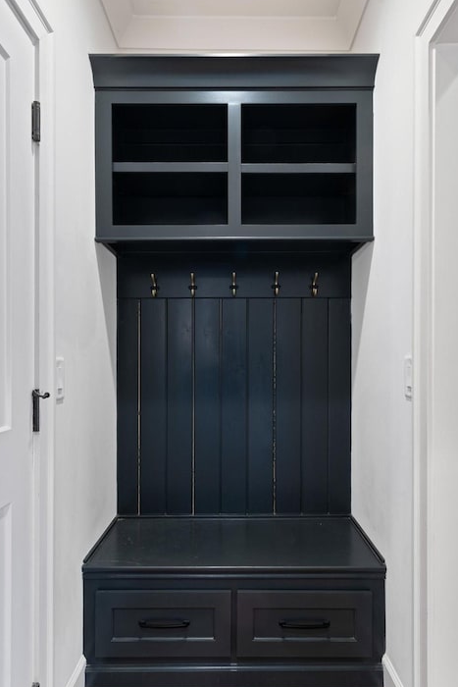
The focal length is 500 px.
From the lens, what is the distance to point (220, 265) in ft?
8.13

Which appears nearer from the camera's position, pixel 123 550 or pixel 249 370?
pixel 123 550

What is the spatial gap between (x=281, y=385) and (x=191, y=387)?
0.45 meters

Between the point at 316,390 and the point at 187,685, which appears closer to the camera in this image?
the point at 187,685

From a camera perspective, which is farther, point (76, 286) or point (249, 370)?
point (249, 370)

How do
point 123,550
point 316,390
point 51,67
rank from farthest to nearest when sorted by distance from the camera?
1. point 316,390
2. point 123,550
3. point 51,67

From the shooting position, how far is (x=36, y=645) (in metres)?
1.45

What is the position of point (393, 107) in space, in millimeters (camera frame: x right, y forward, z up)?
(598, 1813, 850)

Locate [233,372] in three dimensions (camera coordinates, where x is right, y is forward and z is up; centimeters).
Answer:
(3, 247, -15)

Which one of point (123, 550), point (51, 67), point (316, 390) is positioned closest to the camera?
point (51, 67)

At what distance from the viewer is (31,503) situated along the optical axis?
1457 mm

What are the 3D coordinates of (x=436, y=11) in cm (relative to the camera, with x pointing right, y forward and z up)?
(58, 140, 92)

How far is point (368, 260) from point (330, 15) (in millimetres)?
1244

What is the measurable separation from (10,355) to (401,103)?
1.50m

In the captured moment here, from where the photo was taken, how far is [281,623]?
1.84 metres

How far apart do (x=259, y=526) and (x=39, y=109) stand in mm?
1881

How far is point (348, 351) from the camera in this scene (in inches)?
96.7

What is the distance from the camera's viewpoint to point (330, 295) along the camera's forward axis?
2.46 m

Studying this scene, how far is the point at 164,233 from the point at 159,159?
0.52 metres

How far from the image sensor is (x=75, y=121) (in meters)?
1.87

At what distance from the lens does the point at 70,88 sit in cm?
182

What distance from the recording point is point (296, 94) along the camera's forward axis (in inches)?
82.9

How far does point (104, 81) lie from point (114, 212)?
1.70 feet
